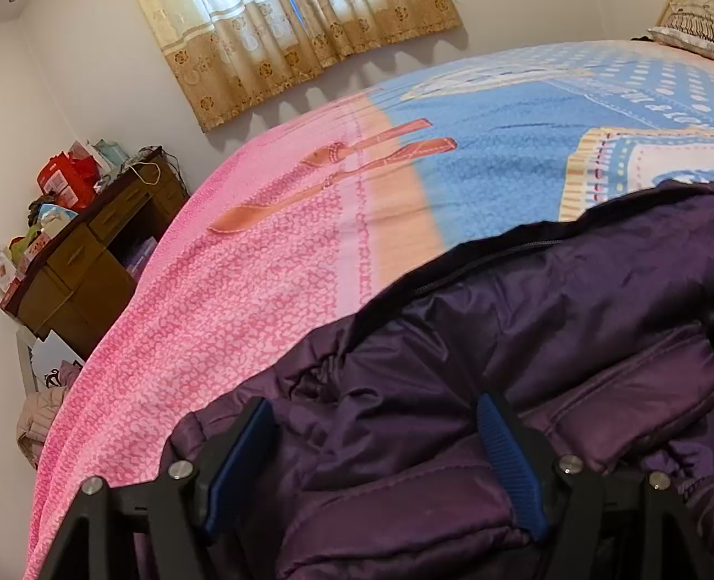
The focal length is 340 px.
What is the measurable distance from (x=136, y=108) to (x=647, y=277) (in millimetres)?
2325

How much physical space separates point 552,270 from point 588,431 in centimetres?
7.8

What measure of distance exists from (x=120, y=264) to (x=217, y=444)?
5.133ft

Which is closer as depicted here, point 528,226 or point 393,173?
point 528,226

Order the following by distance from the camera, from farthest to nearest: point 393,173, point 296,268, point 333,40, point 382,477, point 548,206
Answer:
point 333,40 → point 393,173 → point 296,268 → point 548,206 → point 382,477

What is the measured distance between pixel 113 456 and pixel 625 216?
345 mm

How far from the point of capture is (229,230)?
0.354m

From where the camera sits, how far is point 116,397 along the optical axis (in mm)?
211

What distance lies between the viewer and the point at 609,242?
0.136 m

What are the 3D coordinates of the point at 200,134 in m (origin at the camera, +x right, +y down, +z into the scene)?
(-0.924, -0.928, 1.707)

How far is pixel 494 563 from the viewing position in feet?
0.199

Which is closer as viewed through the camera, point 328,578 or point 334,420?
point 328,578

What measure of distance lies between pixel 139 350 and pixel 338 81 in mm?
1789

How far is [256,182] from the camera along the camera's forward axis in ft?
1.537

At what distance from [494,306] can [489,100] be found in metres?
0.392

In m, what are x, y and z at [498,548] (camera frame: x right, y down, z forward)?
(0.035, 0.065, 0.062)

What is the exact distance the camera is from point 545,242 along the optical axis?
151 mm

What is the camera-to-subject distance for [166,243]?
19.06 inches

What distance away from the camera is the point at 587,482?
0.055m

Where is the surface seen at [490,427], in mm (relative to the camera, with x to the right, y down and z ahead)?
(41, 42, 93)

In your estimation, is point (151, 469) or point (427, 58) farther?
point (427, 58)

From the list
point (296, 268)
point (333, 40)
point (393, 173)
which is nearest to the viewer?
point (296, 268)

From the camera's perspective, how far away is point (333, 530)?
7.8cm
